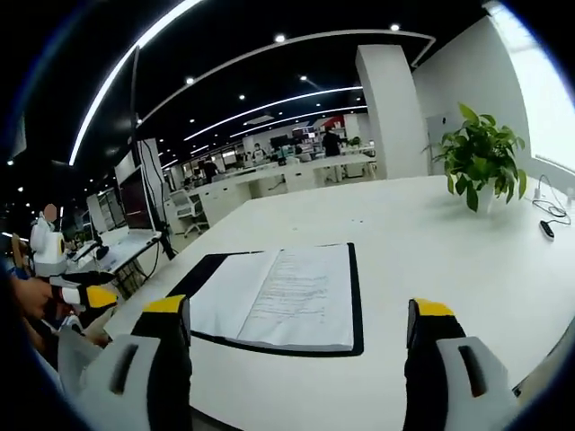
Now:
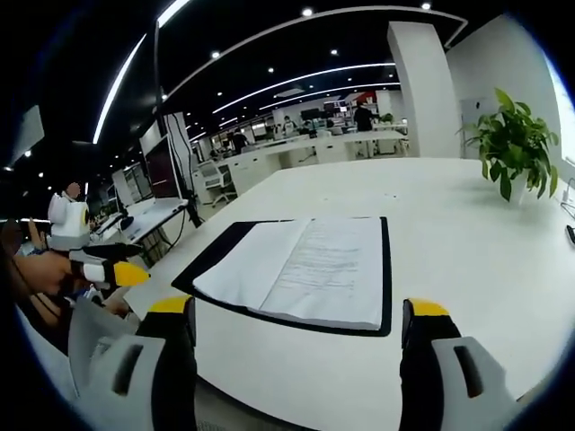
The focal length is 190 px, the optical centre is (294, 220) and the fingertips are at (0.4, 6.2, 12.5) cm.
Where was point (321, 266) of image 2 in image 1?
[292, 295]
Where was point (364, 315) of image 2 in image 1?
[336, 338]
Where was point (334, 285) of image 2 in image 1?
[306, 312]
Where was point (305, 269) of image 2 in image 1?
[277, 299]
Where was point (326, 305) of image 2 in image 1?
[299, 332]
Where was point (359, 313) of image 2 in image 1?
[331, 337]
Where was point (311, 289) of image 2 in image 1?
[284, 317]
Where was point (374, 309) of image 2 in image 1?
[345, 331]
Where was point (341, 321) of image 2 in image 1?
[315, 345]
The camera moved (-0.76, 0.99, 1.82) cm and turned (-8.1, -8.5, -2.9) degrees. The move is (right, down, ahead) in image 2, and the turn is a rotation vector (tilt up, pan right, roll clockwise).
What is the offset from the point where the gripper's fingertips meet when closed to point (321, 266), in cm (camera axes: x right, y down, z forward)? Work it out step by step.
Same point in image 1: (292, 295)
Lens distortion: small
With the camera's turn undone = (292, 295) rotated by (8.1, 8.5, 2.9) degrees = (317, 266)
Disparity in x = 317 - 321 = -4 px, too small to triangulate
Depth ~ 33.8 cm
Right of the camera = (x - centre x) * depth / focal length = (321 - 294) * 33.8 / 190 = 4.8 cm
Down from the camera = (y - centre y) * depth / focal length = (266 - 220) * 33.8 / 190 = 8.2 cm
Offset = (right, down, depth) - fingertips = (4.8, 8.2, 33.8) - (0.4, 6.2, 12.5) = (4.4, 2.0, 21.3) cm
Between the fingers? no
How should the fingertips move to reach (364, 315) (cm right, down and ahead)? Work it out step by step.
Same point in image 1: (336, 338)
Lens distortion: too large to triangulate
Depth ~ 22.1 cm
Right of the camera ~ 9.4 cm
Down from the camera ~ 12.8 cm
Offset = (right, down, depth) - fingertips = (9.4, 12.8, 22.1) - (0.4, 6.2, 12.5) = (9.0, 6.6, 9.6) cm
Between the fingers? no
